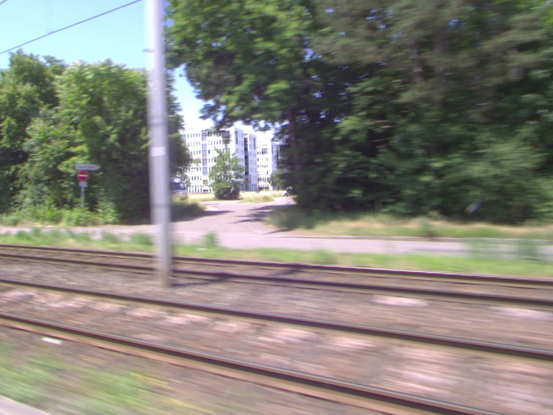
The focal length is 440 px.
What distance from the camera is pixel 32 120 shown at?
1229 inches

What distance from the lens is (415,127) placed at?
1664cm

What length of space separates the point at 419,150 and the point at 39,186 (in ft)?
71.3

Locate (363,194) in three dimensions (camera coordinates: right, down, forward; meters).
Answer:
(3.73, -0.56, 19.74)

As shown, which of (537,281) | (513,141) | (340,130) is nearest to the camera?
(537,281)

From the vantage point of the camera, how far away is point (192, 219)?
26.4m

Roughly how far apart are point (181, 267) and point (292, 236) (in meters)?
7.97

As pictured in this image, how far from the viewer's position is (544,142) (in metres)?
16.5

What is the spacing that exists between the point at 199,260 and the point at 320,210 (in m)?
12.2

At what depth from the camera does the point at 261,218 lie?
24.8m

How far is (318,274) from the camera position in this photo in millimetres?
8654

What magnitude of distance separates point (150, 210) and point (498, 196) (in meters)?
18.8

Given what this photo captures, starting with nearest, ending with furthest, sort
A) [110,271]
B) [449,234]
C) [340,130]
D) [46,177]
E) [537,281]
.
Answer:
[537,281] → [110,271] → [449,234] → [340,130] → [46,177]

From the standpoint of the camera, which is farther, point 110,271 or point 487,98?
point 487,98

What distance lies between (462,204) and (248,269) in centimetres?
1114

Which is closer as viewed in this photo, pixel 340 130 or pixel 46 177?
pixel 340 130

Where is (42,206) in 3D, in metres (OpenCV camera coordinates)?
(-14.57, -0.03, 26.34)

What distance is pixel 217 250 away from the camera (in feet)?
38.4

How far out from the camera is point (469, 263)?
9.25 meters

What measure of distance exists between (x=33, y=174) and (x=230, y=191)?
108ft

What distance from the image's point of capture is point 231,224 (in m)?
22.9

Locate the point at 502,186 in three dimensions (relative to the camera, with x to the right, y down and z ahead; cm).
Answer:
(715, -66, 1500)

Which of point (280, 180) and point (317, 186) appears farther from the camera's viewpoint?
point (280, 180)
